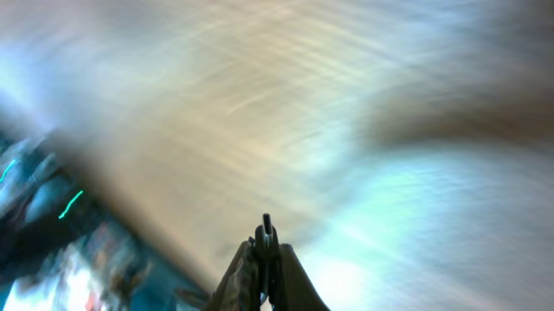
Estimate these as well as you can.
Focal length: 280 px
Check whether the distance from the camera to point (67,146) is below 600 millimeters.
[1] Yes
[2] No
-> 1
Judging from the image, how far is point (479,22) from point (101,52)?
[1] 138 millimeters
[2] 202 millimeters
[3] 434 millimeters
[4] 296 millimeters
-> 2
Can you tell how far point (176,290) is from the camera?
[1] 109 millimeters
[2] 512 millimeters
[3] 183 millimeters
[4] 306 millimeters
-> 4
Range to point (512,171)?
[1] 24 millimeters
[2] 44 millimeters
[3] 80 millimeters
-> 3
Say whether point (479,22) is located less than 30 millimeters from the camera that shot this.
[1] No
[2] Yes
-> 1
